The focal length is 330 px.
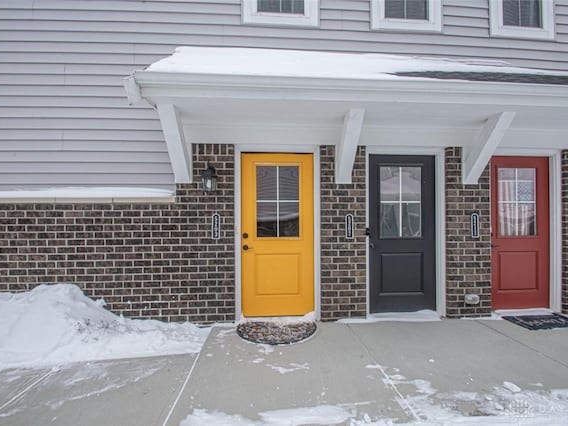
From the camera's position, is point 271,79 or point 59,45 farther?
point 59,45

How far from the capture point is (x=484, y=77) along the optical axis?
3253 millimetres

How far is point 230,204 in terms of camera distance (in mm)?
3836

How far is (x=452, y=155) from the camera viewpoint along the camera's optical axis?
3941mm

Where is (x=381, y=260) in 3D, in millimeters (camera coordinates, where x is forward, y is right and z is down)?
(4012, 1205, 587)

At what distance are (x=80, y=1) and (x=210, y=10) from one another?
4.97ft

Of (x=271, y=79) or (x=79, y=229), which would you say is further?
(x=79, y=229)

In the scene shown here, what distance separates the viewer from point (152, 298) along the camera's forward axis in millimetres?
3818

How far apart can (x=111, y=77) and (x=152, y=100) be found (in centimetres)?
130

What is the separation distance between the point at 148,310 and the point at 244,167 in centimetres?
197

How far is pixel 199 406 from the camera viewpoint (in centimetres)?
228

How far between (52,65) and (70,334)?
120 inches

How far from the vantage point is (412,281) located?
4.01 m

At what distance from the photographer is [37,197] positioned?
380 cm

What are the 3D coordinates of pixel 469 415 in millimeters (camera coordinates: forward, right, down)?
(2088, 1204, 1314)

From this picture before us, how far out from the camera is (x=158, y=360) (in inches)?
118

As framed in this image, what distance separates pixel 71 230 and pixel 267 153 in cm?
239

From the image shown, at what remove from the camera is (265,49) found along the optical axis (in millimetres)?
3961

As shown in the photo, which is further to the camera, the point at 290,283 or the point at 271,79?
the point at 290,283

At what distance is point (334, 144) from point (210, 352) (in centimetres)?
256

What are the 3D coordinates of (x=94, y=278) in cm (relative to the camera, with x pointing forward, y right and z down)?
(381, -214, 74)
